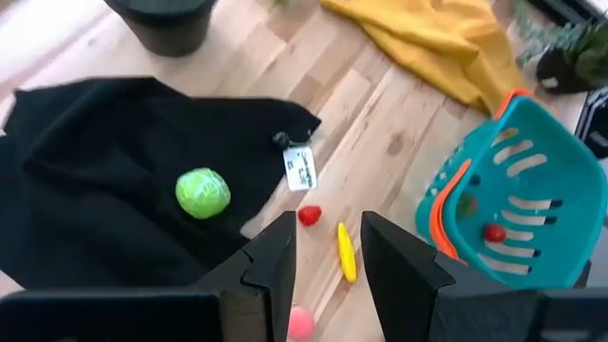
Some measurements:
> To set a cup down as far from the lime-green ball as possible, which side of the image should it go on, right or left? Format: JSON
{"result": "right"}
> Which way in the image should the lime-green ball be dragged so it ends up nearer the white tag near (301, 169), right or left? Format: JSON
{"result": "right"}
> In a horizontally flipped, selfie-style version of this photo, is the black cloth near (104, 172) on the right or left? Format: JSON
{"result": "right"}
